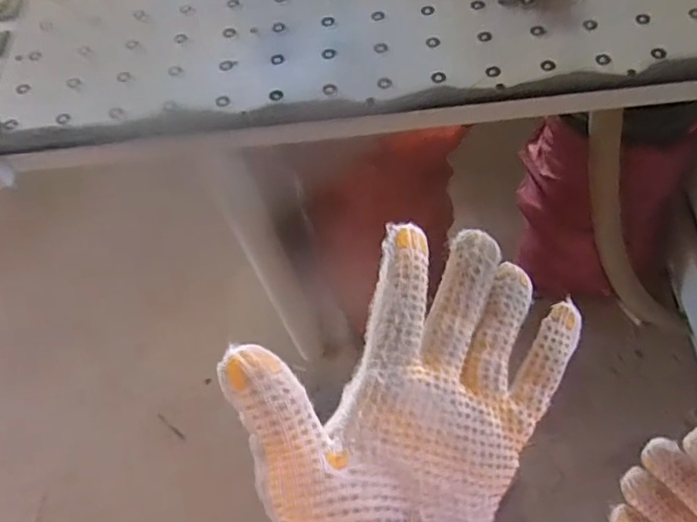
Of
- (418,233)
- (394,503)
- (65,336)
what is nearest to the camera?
(394,503)

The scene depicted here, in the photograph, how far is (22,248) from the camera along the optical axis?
206.5 centimetres

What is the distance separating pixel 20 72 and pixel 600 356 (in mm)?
1471

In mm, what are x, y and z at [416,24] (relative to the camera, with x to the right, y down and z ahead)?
(107, -358, 902)

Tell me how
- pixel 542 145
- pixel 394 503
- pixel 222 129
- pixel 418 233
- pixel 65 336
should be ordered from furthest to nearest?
pixel 65 336 > pixel 542 145 > pixel 222 129 > pixel 418 233 > pixel 394 503

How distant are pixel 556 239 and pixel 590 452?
1.873 ft

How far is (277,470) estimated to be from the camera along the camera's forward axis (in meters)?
0.227

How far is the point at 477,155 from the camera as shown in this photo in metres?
1.780

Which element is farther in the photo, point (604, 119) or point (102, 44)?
point (604, 119)

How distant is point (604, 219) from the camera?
1277 millimetres

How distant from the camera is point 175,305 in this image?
1.641m

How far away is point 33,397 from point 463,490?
175.8 cm

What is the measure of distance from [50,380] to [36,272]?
43.7 centimetres

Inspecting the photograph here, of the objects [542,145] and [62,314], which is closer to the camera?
[542,145]

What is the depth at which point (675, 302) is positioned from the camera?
153.8cm

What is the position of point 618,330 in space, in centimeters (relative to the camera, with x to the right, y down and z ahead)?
(78.1, 20.2, 159.0)

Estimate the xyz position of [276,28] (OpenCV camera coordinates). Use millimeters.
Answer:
(-108, -360, 943)

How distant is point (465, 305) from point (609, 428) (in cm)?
141.5

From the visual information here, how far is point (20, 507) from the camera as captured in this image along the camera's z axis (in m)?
1.542

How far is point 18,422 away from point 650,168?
1.807 meters

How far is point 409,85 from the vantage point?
835 mm

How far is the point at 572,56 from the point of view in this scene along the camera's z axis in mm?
829

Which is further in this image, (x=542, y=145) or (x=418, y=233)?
(x=542, y=145)
